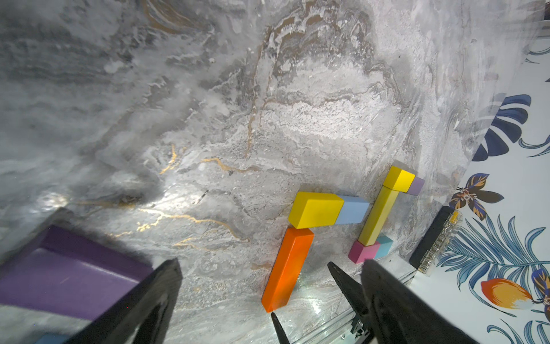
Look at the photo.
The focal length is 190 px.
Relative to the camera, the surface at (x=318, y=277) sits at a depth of 271 mm.
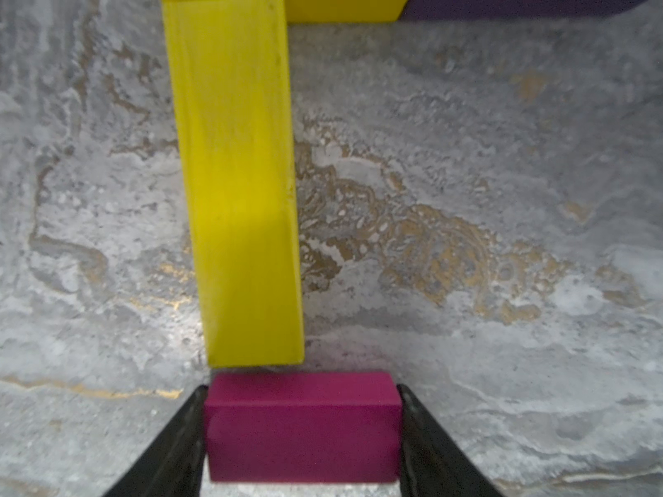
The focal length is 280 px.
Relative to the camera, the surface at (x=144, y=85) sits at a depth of 77 mm.
